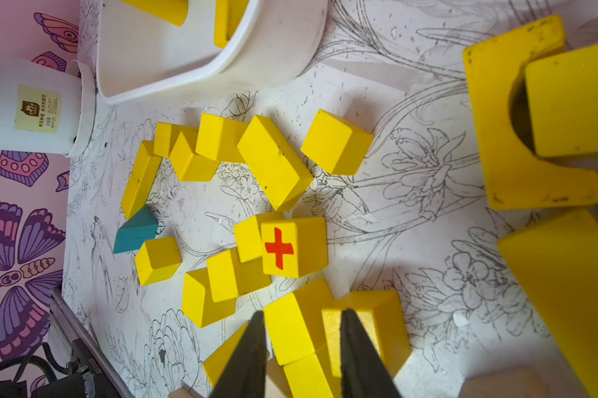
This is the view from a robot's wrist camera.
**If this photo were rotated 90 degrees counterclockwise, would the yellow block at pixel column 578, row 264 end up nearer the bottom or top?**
Top.

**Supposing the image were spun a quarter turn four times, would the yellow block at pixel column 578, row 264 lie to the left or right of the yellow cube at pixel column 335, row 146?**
Right.

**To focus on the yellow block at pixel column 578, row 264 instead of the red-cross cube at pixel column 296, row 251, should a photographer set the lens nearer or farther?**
Nearer.

